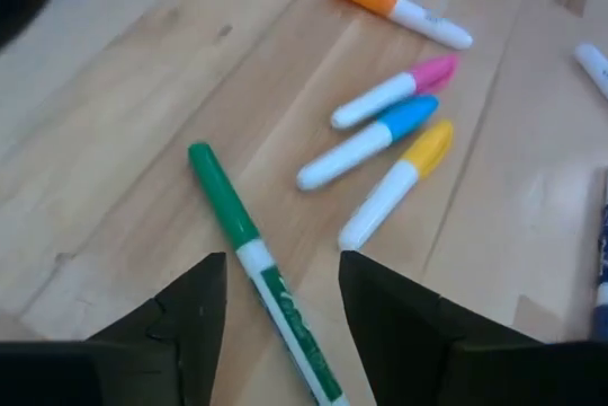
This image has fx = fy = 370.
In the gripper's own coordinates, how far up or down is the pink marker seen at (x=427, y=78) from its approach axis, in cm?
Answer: 5.4 cm up
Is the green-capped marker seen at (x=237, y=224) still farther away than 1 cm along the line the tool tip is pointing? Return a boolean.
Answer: true
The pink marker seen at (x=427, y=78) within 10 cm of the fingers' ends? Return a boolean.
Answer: false
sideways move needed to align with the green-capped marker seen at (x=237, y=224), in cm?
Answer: 1.6 cm to the left
